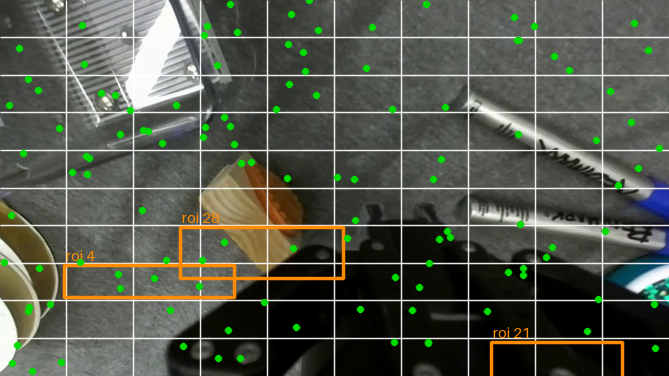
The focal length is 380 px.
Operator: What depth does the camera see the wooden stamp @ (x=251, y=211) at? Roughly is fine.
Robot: 18 cm
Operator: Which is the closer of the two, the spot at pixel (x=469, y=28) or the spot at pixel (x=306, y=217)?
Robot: the spot at pixel (x=469, y=28)
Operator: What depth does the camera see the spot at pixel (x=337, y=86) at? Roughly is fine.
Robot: 21 cm
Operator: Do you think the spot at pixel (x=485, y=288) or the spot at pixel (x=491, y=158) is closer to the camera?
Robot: the spot at pixel (x=485, y=288)
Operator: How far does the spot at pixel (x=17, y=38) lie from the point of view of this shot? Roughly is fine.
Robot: 20 cm
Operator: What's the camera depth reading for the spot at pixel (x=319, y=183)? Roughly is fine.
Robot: 23 cm
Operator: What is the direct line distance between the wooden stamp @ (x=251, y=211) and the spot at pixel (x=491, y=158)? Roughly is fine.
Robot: 14 cm
